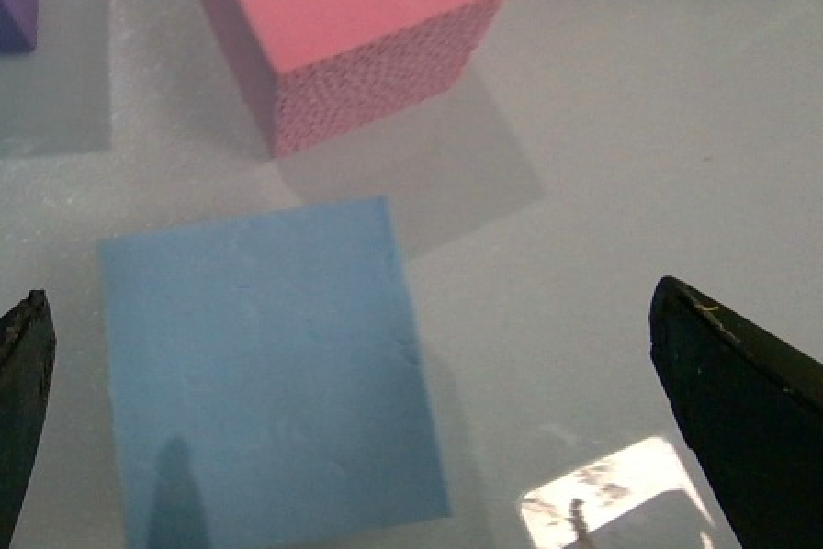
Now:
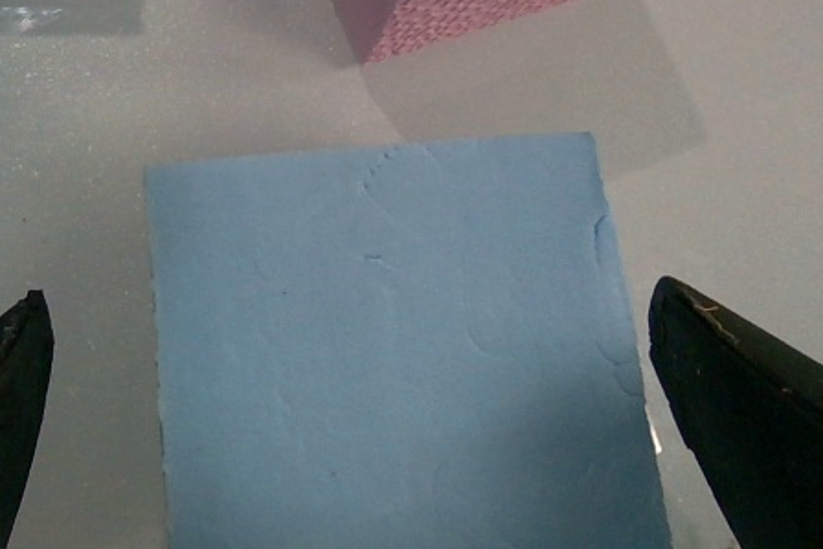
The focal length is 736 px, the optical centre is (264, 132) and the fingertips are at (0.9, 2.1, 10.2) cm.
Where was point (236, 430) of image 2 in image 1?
[158, 402]
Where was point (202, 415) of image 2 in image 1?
[137, 394]
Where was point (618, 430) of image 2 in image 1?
[402, 385]
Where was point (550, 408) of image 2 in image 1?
[358, 374]
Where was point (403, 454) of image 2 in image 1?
[264, 410]
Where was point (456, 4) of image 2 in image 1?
[325, 112]
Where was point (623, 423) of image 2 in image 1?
[406, 381]
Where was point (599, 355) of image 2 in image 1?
[391, 339]
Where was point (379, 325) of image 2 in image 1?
[248, 330]
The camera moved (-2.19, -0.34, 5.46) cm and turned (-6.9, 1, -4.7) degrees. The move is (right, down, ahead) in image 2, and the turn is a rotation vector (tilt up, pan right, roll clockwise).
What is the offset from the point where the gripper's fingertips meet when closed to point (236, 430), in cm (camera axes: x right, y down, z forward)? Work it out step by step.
Same point in image 1: (158, 402)
Lens distortion: small
Corrected for the turn = (158, 402) rotated by (6.9, -1, 4.7) degrees = (131, 296)
Disparity in y = 296 − 430 = -134 px
Pixels from centre = 296 − 132 = 164 px
Depth = (focal length × move down − pixels from centre × move ahead) ÷ disparity = (736 × (-0.34) − 164 × 5.46) ÷ (-134) = (-250.24 − 895.44) ÷ (-134) = -1145.68 ÷ (-134) = 8.5 cm
Right of the camera = (x − centre x) × depth ÷ focal length = (236 − 264) × 8.5 ÷ 736 = -0.3 cm
Down from the camera = (y − centre y) × depth ÷ focal length = (430 − 132) × 8.5 ÷ 736 = 3.4 cm
Offset = (right, down, depth) − fingertips = (-0.3, 3.4, 8.5) − (0.9, 2.1, 10.2) = (-1.2, 1.3, -1.7) cm
Between the fingers? yes
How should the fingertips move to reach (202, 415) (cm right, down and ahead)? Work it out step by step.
Same point in image 1: (137, 394)
Lens distortion: small
Corrected for the turn = (137, 394) rotated by (6.9, -1, 4.7) degrees = (111, 287)
Disparity in y = 287 − 415 = -128 px
Pixels from centre = 287 − 132 = 155 px
Depth = (focal length × move down − pixels from centre × move ahead) ÷ disparity = (736 × (-0.34) − 155 × 5.46) ÷ (-128) = (-250.24 − 846.3) ÷ (-128) = -1096.54 ÷ (-128) = 8.6 cm
Right of the camera = (x − centre x) × depth ÷ focal length = (202 − 264) × 8.6 ÷ 736 = -0.7 cm
Down from the camera = (y − centre y) × depth ÷ focal length = (415 − 132) × 8.6 ÷ 736 = 3.3 cm
Offset = (right, down, depth) − fingertips = (-0.7, 3.3, 8.6) − (0.9, 2.1, 10.2) = (-1.6, 1.2, -1.6) cm
Between the fingers? yes
